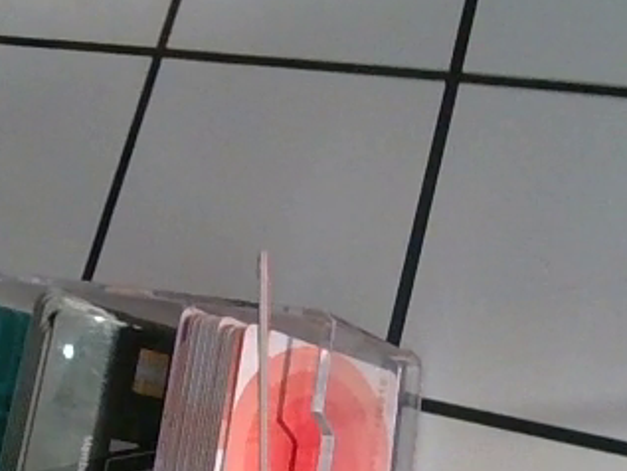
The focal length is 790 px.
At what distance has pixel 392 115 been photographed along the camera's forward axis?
0.810 ft

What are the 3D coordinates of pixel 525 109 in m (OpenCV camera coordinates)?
(0.061, -0.036, 0.239)

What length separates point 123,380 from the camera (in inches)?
7.11

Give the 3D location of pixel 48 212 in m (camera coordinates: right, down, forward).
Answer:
(-0.089, -0.008, 0.259)

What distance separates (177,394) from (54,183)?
0.12 metres

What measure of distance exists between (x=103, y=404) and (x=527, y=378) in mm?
111

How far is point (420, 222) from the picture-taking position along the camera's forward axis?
23.2 cm

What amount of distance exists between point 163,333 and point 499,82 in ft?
0.42

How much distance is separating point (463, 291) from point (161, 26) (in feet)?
0.46

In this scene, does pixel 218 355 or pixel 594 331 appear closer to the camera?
pixel 218 355

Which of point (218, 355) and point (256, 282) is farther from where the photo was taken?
point (256, 282)

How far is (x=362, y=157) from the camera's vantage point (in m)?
0.24

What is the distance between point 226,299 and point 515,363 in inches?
3.32

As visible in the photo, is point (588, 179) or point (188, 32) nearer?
point (588, 179)

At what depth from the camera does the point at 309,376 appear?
18.2cm

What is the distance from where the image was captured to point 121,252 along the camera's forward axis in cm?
24.9

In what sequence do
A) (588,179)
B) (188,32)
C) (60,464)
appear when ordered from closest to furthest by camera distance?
1. (60,464)
2. (588,179)
3. (188,32)

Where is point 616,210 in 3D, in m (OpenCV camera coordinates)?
(0.082, -0.006, 0.223)

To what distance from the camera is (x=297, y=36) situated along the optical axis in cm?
26.5

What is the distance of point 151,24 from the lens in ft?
0.92

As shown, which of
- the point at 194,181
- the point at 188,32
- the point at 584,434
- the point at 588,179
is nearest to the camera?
the point at 584,434

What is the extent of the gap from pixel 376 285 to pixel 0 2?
18.5 cm

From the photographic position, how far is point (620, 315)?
0.696 feet
